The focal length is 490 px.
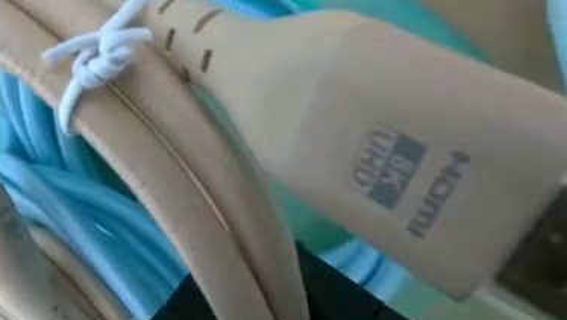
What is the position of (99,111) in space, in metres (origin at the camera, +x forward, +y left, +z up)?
(0.067, 0.026, 0.007)

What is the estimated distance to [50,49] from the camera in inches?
2.58

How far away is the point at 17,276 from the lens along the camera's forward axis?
4.25 inches

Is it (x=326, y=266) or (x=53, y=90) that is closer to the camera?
(x=53, y=90)

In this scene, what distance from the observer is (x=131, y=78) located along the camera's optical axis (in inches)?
2.69

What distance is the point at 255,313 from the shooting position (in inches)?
2.82

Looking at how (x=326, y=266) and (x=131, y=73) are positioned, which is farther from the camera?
(x=326, y=266)

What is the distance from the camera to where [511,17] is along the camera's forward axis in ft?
0.36

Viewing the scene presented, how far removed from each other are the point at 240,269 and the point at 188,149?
1.9 cm

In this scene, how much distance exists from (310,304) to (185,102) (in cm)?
3.6

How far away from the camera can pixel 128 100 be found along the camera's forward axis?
6.9 centimetres

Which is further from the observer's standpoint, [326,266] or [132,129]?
[326,266]

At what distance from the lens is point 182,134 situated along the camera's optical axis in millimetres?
70

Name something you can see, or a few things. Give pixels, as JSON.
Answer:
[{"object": "blue cable", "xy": [97, 252]}, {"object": "beige HDMI cable coil", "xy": [115, 128]}]

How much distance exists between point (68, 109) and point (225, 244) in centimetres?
3.0

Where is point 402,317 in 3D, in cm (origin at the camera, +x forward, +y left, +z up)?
(7.2, -1.6, -2.2)

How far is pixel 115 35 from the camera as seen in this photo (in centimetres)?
6.7
